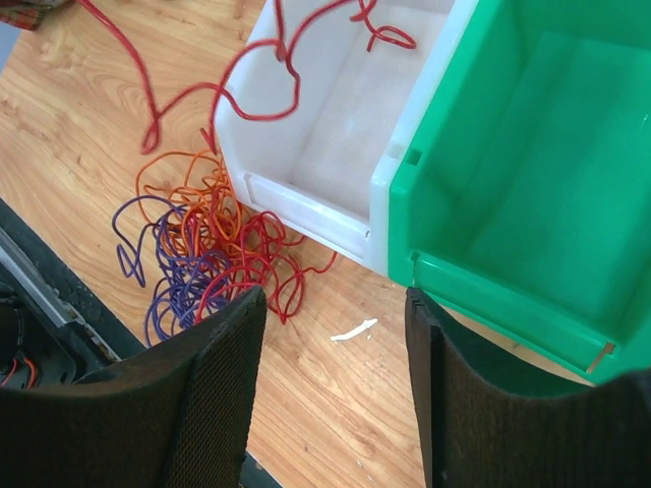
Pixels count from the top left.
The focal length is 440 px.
At what distance from the camera does point <396, 60> appear (cm)?
29.1cm
At what distance from the camera does point <434, 294> appear (cm)?
22.0cm
At what distance from the camera does point <346, 27> appear (cm)?
29.7cm
At what distance from the camera does point <527, 204> appear (cm)?
23.6cm
